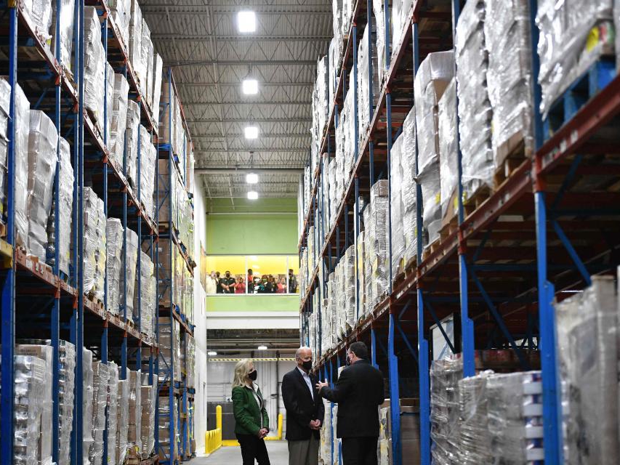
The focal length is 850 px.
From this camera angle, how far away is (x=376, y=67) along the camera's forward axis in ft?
33.2

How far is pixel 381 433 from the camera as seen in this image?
909cm

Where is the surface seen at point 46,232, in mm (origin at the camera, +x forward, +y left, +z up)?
(7976, 2486, 3)

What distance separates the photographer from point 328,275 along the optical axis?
16.8 metres

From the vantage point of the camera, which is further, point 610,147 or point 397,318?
point 397,318

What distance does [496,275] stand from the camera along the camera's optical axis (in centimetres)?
747

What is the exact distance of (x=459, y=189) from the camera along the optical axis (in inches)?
231

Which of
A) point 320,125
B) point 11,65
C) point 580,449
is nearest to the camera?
point 580,449

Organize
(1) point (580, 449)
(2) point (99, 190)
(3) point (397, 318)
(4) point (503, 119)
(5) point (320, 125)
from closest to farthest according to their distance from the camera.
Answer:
(1) point (580, 449), (4) point (503, 119), (3) point (397, 318), (2) point (99, 190), (5) point (320, 125)

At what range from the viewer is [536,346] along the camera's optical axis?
37.5 feet

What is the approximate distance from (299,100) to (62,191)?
16.1 m

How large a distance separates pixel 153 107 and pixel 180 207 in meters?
4.38

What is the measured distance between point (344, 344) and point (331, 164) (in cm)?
319

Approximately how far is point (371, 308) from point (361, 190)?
8.50ft

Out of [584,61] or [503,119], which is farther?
[503,119]

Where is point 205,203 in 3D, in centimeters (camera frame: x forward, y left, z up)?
(3310, 408, 112)

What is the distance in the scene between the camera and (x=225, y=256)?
3411 centimetres

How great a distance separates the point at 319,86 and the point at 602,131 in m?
13.3

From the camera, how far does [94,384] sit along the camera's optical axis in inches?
389

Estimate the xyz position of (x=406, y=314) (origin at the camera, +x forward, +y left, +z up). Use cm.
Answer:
(1068, -121, -104)

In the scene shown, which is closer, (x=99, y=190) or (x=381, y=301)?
(x=381, y=301)

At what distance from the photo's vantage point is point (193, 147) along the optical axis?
91.4 ft

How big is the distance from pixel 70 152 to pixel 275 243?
79.4 ft
